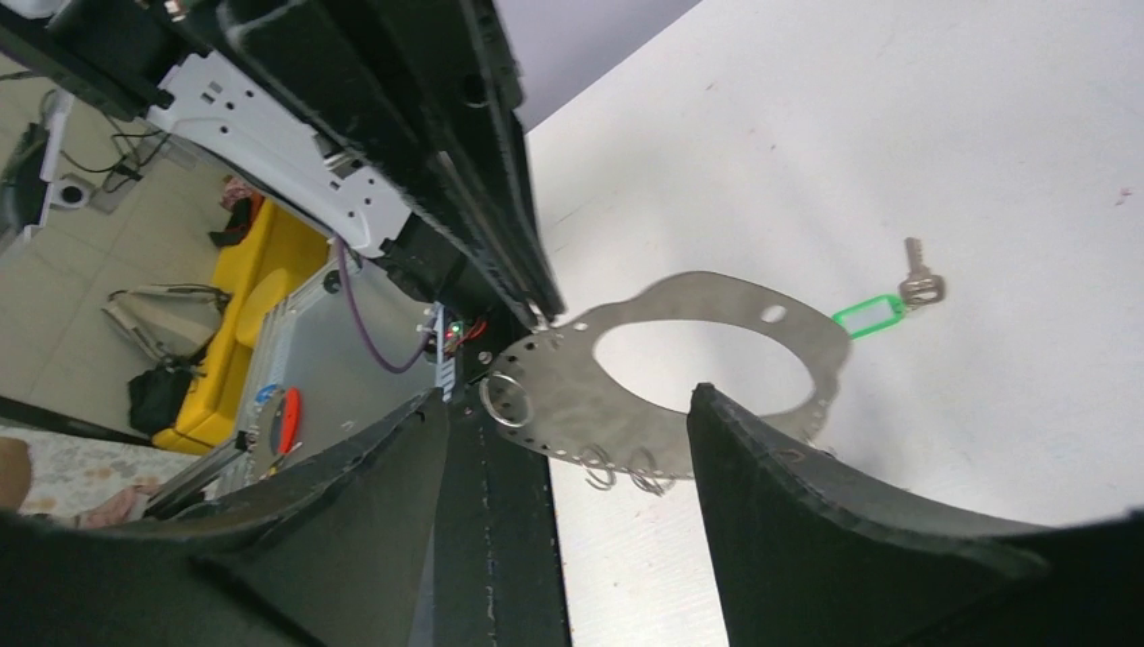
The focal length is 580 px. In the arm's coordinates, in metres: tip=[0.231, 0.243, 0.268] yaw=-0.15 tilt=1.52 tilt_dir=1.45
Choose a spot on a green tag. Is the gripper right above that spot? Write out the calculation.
Green tag: at (880, 310)
Spot straight below the gripper: (844, 582)
Offset right in the picture ≈ 0.065 m
Offset up in the picture ≈ 0.156 m
Picture right, in the arm's axes = (cos(yaw), sin(yaw)) = (cos(-0.15), sin(-0.15)) = (0.989, -0.149)
Picture up, in the arm's axes = (-sin(yaw), cos(yaw)) = (0.149, 0.989)
Move = offset right × picture right + offset up × picture up = 0.065 × (0.989, -0.149) + 0.156 × (0.149, 0.989) = (0.088, 0.145) m
Target = tip + move = (0.231, 0.243) + (0.088, 0.145) = (0.319, 0.388) m
Distance to move = √(0.088² + 0.145²) = 0.170 m
Lined up (within 0.02 m)? 0.170 ≥ 0.02, so no
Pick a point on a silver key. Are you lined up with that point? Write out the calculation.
Silver key: at (923, 286)
Spot straight below the gripper: (844, 582)
Offset right in the picture ≈ 0.093 m
Offset up in the picture ≈ 0.162 m
Picture right, in the arm's axes = (cos(yaw), sin(yaw)) = (cos(-0.15), sin(-0.15)) = (0.989, -0.149)
Picture up, in the arm's axes = (-sin(yaw), cos(yaw)) = (0.149, 0.989)
Move = offset right × picture right + offset up × picture up = 0.093 × (0.989, -0.149) + 0.162 × (0.149, 0.989) = (0.116, 0.146) m
Target = tip + move = (0.231, 0.243) + (0.116, 0.146) = (0.347, 0.389) m
Distance to move = √(0.116² + 0.146²) = 0.186 m
Lined up (within 0.02 m)? 0.186 ≥ 0.02, so no
